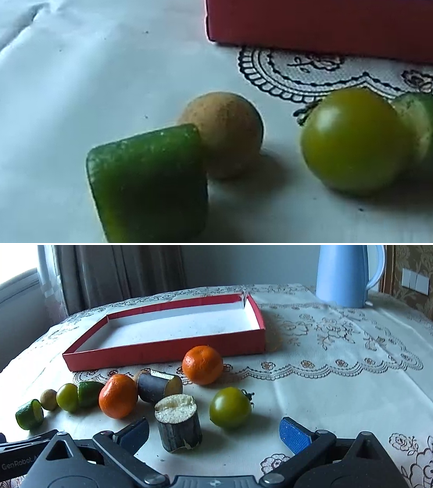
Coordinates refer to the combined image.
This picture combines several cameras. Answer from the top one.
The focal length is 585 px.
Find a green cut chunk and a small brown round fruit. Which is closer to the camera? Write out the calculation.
Green cut chunk: at (150, 190), depth ≈ 16.0 cm
Small brown round fruit: at (224, 135), depth ≈ 18.8 cm
Comparison: 16.0 < 18.8
Answer: green cut chunk
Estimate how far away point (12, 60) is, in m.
0.271
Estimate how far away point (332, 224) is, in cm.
17.7
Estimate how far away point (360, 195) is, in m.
0.186
